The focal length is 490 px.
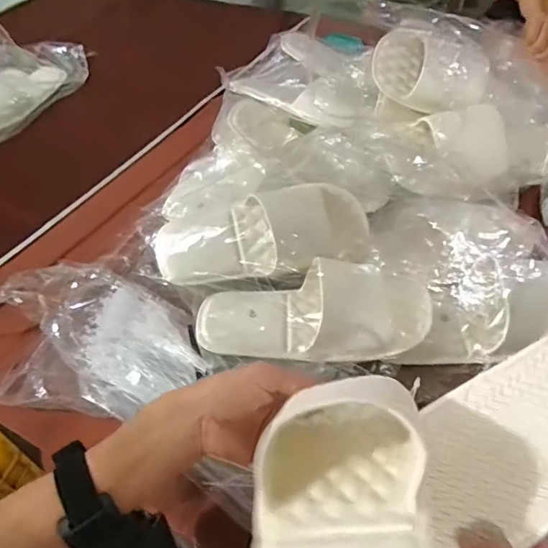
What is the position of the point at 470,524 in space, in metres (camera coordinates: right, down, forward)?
(0.124, 0.158, 0.311)

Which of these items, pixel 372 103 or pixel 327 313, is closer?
pixel 327 313

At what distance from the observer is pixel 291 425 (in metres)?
0.346

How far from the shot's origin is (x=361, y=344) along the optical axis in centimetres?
47.3

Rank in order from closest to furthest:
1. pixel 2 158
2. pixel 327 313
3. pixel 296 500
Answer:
pixel 296 500 → pixel 327 313 → pixel 2 158

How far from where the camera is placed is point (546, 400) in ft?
1.045

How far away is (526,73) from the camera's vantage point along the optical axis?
2.484 feet

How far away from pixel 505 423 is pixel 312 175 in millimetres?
386

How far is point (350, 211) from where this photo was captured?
55.0cm

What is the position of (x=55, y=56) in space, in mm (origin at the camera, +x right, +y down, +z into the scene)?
(-403, -401, 911)

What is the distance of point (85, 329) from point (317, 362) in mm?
247

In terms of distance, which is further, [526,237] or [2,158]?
[2,158]

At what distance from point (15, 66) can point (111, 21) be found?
275mm

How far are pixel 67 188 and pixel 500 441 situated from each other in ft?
2.848

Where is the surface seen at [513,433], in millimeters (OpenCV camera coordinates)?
(154, 103, 318)

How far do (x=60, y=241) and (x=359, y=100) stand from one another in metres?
0.447

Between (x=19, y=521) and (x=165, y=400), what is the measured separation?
11.3 centimetres

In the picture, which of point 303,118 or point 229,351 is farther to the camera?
point 303,118

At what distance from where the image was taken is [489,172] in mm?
604

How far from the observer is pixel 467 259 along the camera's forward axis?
50.8 cm

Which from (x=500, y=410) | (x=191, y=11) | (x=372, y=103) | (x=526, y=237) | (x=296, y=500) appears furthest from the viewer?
(x=191, y=11)

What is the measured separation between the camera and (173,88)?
116.4 centimetres

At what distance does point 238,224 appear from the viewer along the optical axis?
55.3 cm
